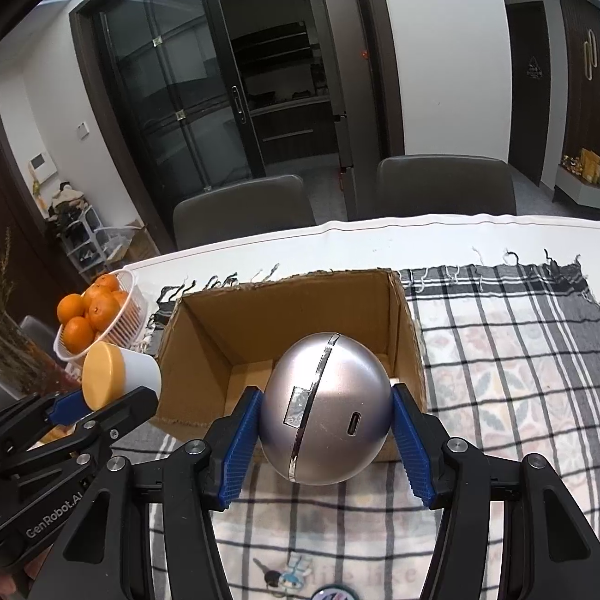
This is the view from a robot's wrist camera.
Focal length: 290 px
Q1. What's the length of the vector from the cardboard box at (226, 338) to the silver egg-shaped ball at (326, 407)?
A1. A string stretched from the cardboard box at (226, 338) to the silver egg-shaped ball at (326, 407) would measure 27.4 cm.

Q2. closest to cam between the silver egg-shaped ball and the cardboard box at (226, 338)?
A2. Looking at the silver egg-shaped ball and the cardboard box at (226, 338), what sits nearer the lens is the silver egg-shaped ball.

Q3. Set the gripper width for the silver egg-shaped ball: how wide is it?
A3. To grasp the silver egg-shaped ball, the gripper must open about 4.9 cm.

